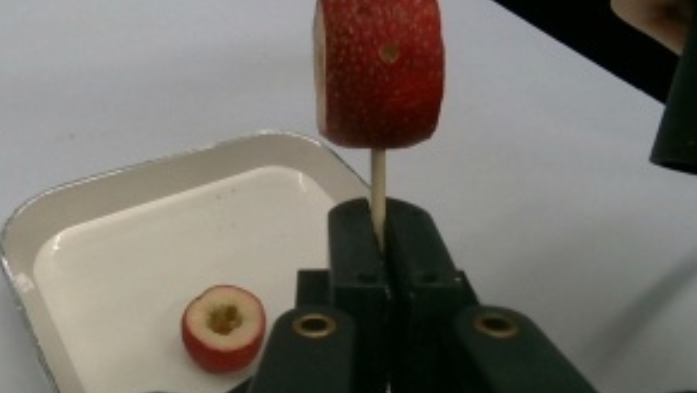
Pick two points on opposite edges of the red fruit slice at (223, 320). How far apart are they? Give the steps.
True size ≈ 2.9 cm
Edge pixels: (223, 286), (223, 370)
Apparent size = 370 - 286 = 84 px
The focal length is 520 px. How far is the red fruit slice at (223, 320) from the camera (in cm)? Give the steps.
Distance from the camera = focal length * true size / apparent size = 520 * 2.9 / 84 = 18.0 cm
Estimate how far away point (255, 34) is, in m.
0.371
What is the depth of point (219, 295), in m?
0.185
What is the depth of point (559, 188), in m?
0.313
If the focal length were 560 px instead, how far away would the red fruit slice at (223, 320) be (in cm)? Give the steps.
Distance from the camera = focal length * true size / apparent size = 560 * 2.9 / 84 = 19.3 cm
